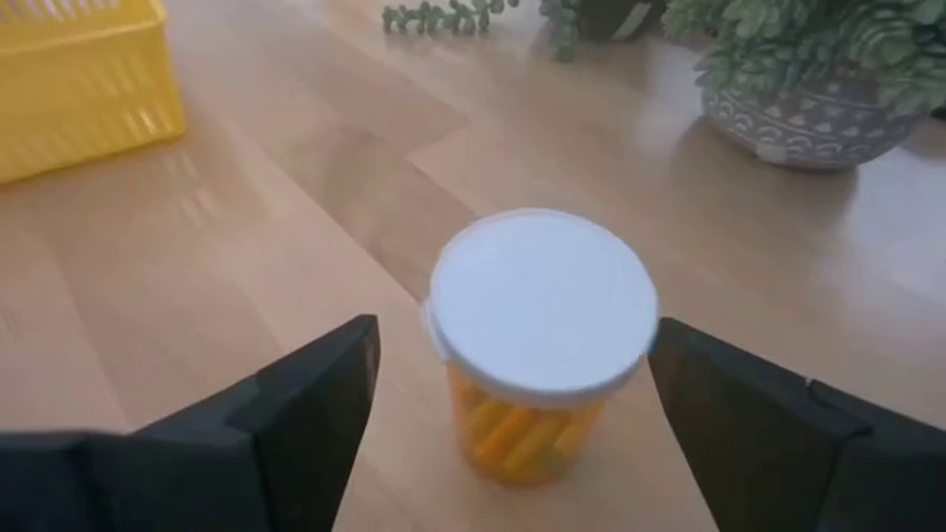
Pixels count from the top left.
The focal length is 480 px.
direction to move the yellow basket at pixel column 90, row 102 to reach the white cap at pixel column 540, row 309, left or right: right
the white cap at pixel column 540, row 309 is the destination; in depth from the camera, the yellow basket at pixel column 90, row 102 goes closer
Sliding the white cap at pixel column 540, row 309 over to the yellow basket at pixel column 90, row 102 would move it in the image in this vertical direction: up.
